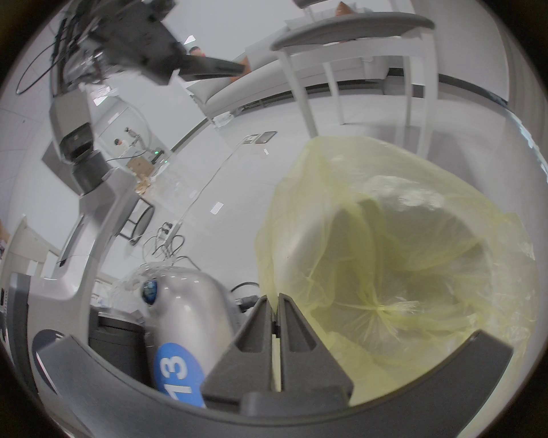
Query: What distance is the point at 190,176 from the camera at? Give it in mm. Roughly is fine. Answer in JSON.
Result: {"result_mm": 1197}
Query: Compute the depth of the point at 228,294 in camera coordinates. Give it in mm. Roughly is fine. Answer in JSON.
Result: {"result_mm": 229}
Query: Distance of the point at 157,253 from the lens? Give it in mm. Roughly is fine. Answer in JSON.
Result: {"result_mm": 743}
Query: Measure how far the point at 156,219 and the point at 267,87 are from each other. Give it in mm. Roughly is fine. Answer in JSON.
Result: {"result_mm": 1583}
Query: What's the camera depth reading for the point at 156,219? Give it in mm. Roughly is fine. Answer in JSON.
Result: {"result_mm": 1061}
